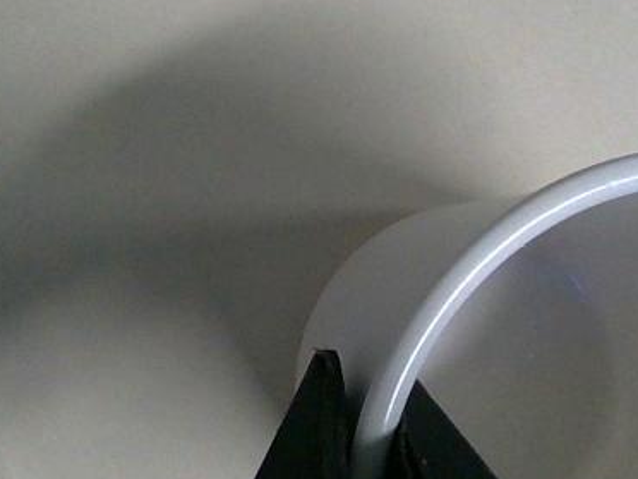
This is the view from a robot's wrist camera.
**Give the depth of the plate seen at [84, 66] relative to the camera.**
Roughly 16.5 cm

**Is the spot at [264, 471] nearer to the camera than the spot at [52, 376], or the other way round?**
The spot at [264, 471]

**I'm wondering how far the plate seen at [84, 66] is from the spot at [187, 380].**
Roughly 8.0 cm

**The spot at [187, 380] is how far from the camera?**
Roughly 16.3 cm

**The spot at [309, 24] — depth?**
Roughly 17.2 cm

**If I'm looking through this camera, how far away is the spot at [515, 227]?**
Roughly 7.8 cm

